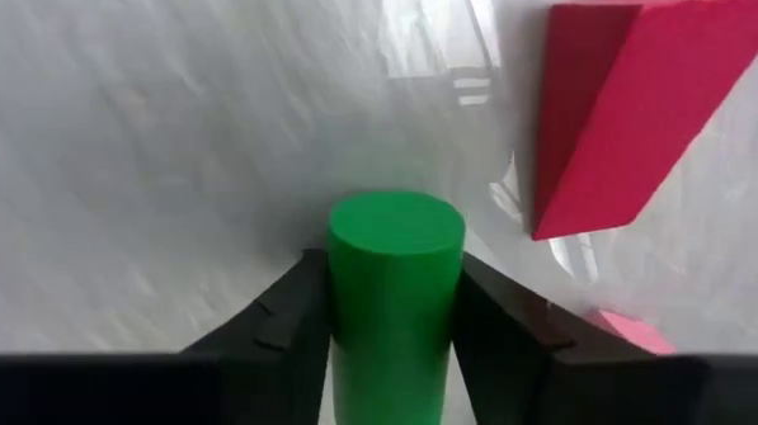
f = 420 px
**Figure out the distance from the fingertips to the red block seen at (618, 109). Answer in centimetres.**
about 6.2 cm

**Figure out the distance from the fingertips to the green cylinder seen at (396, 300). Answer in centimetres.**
about 2.8 cm

